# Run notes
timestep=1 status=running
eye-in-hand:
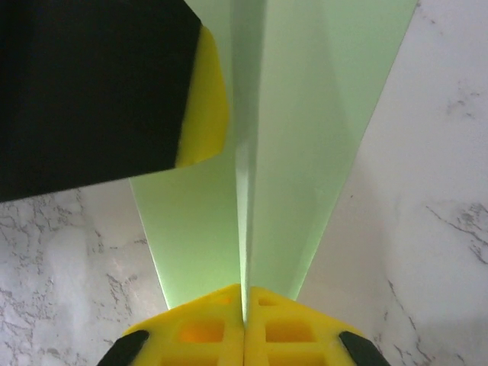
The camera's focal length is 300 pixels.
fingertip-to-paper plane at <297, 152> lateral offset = Right 0.02 meters.
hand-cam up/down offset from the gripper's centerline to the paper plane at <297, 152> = Up 0.04 meters.
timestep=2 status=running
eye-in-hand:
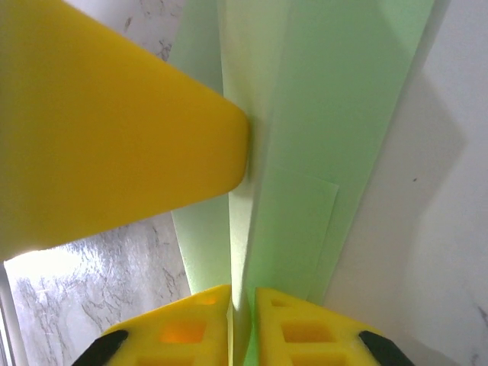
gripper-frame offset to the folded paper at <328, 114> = Right 0.02 meters; up 0.05 meters; forward 0.01 meters.
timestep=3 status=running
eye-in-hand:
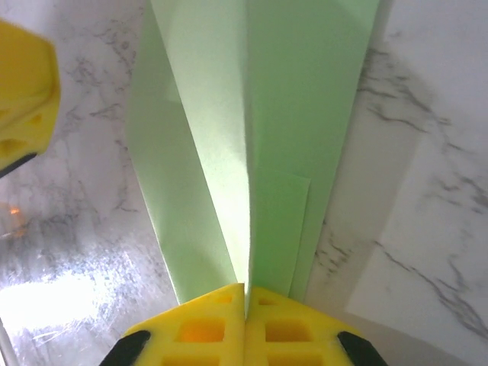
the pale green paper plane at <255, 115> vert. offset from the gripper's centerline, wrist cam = Up 0.05 meters.
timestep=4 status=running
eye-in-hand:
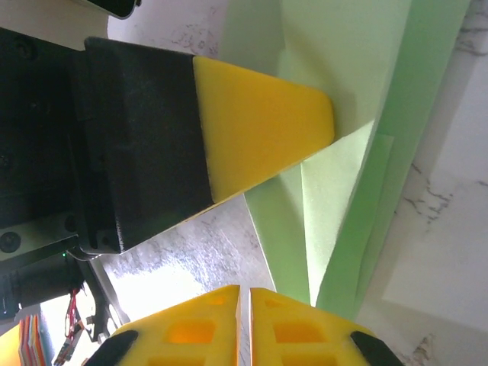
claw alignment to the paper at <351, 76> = Right 0.03 meters; up 0.06 meters.
